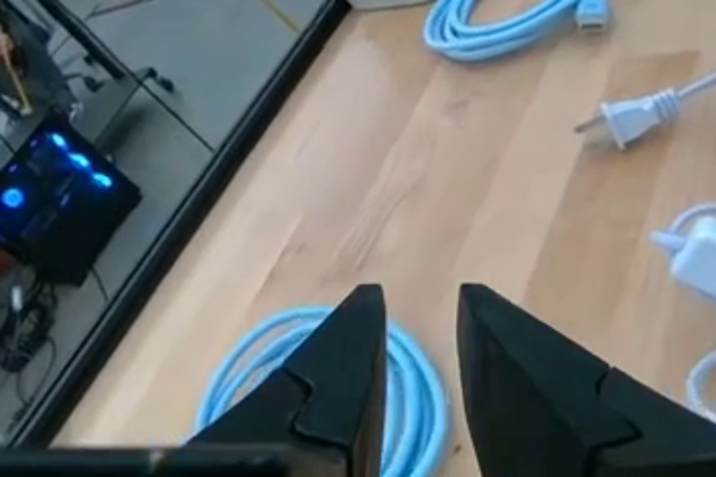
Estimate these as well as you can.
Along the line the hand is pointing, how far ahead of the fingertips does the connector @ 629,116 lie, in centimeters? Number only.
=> 24.2
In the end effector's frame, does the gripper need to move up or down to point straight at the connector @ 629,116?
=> down
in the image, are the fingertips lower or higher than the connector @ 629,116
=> Lower
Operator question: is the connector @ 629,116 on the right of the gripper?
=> Yes
